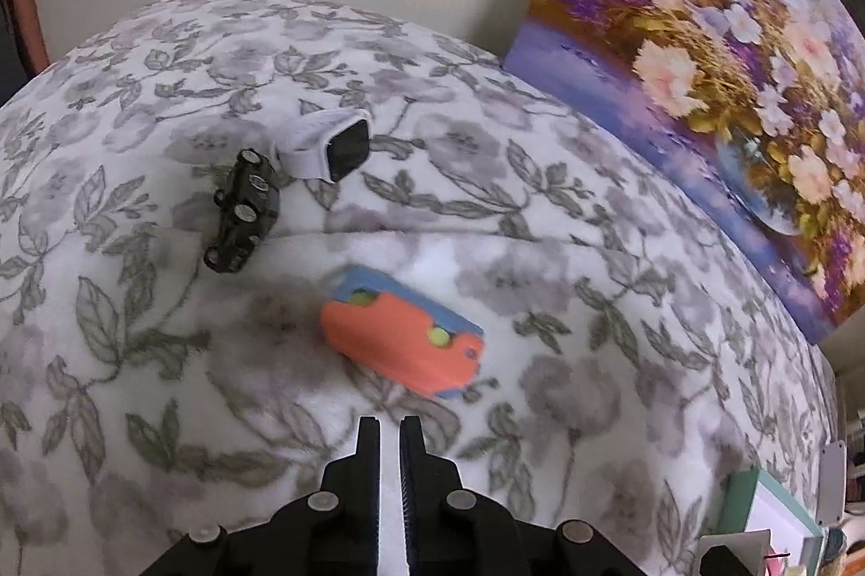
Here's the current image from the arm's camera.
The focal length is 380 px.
Query: length the orange-and-blue toy located at column 390, row 328 please
(in cm)
Result: 7.0 cm.
Query: To pick up the orange-and-blue toy located at column 390, row 328, how wide is it across, in cm?
Result: 3.9 cm.
